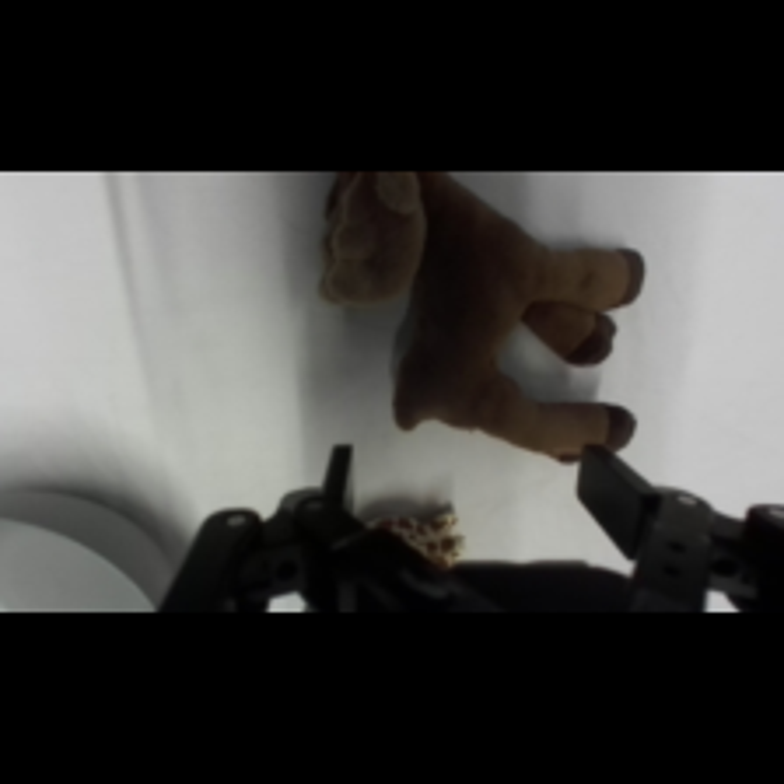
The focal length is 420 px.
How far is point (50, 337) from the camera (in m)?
0.229
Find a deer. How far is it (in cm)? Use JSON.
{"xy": [481, 323], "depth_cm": 19.7}
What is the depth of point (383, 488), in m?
0.266
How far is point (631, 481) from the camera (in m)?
0.118
